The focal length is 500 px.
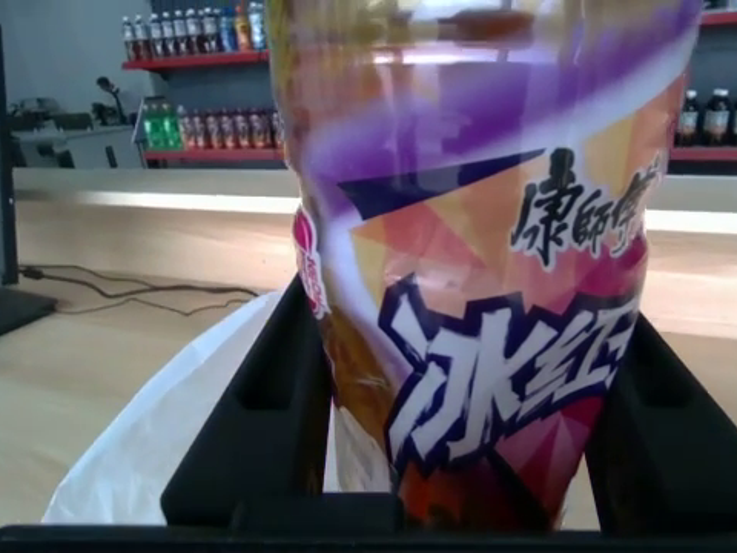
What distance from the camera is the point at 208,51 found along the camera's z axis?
84.65 inches

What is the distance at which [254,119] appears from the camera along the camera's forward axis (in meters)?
2.23

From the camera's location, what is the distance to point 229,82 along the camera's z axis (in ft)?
7.61

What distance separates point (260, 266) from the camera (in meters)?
0.69

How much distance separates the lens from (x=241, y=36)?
210.3 centimetres

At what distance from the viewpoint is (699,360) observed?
1.452 ft
